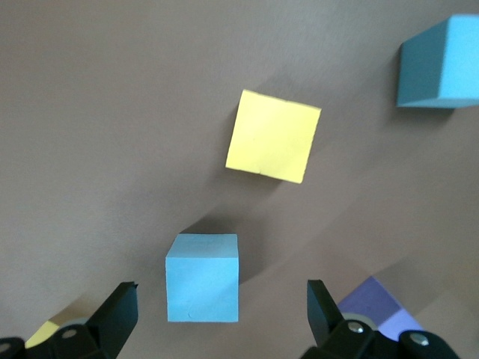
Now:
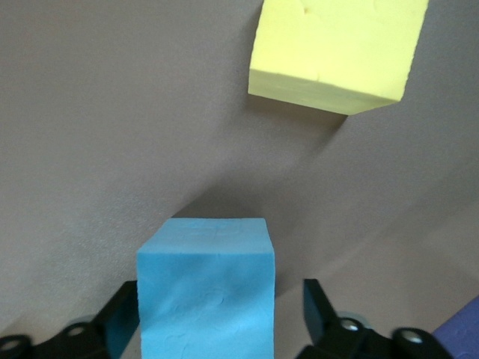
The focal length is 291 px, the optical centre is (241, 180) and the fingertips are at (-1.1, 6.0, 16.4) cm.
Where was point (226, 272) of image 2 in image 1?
[213, 268]
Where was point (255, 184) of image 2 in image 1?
[230, 214]
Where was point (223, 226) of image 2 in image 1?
[211, 240]
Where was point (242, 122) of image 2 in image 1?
[223, 177]
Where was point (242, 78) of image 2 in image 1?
[223, 153]
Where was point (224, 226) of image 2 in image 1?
[212, 240]
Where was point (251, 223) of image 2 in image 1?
[228, 238]
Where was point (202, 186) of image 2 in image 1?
[199, 215]
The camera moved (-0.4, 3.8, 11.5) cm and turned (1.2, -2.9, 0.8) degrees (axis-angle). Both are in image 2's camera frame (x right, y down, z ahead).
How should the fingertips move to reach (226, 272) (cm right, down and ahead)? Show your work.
Match in image 1: (213, 268)
Lens distortion: small
Without the rotation = (213, 268) rotated by (-1.2, 2.9, -0.8) degrees = (229, 275)
Shift in x = 229 - 226 = 3 px, too small to triangulate
Depth by eye: about 11.7 cm
Right of the camera = (x - centre x) * depth / focal length = (226 - 241) * 11.7 / 291 = -0.6 cm
Down from the camera = (y - centre y) * depth / focal length = (272 - 180) * 11.7 / 291 = 3.7 cm
Offset = (right, down, depth) - fingertips = (-0.6, 3.7, 11.7) - (-1.1, 6.0, 16.4) = (0.5, -2.3, -4.7) cm
Is that point where the fingertips would close? no
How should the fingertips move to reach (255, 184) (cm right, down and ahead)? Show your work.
Match in image 1: (230, 214)
Lens distortion: small
Without the rotation = (230, 214) rotated by (-1.2, 2.9, -0.8) degrees = (245, 220)
Shift in y = 220 - 184 = 36 px
Pixels from centre = 220 - 180 = 40 px
Depth = (focal length * move down - pixels from centre * move ahead) / shift = (291 * 3.8 - 40 * 11.5) / 36 = (1105.8 - 460) / 36 = 645.8 / 36 = 17.9 cm
Right of the camera = (x - centre x) * depth / focal length = (255 - 241) * 17.9 / 291 = 0.9 cm
Down from the camera = (y - centre y) * depth / focal length = (184 - 180) * 17.9 / 291 = 0.2 cm
Offset = (right, down, depth) - fingertips = (0.9, 0.2, 17.9) - (-1.1, 6.0, 16.4) = (2.0, -5.8, 1.5) cm
Is that point where the fingertips would close? no
